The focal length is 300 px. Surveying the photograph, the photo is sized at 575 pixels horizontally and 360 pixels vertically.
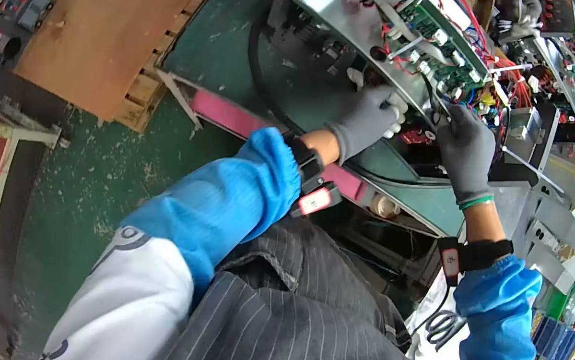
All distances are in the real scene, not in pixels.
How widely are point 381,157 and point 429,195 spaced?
154 millimetres

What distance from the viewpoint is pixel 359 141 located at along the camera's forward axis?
0.352m

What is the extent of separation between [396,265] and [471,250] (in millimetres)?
499

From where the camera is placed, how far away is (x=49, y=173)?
1050mm

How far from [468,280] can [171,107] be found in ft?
3.916

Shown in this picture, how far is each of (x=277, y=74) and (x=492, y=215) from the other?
0.431 metres

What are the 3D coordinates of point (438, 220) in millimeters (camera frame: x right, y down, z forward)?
(353, 84, 616)

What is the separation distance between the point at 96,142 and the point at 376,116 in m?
1.199

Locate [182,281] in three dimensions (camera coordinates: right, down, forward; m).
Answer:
(-0.086, 0.082, 0.221)

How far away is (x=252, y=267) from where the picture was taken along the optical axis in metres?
0.338

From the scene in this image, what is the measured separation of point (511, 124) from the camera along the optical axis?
1.249ft

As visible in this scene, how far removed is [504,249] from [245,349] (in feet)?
1.168

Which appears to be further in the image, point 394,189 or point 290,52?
point 394,189

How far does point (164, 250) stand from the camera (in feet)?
0.707

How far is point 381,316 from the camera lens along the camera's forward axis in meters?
0.344

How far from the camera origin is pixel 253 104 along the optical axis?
0.527 metres

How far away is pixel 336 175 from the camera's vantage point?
1.026 m

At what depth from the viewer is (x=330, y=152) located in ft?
1.124

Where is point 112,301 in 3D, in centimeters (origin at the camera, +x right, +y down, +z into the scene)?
(-12.7, 8.5, 17.3)
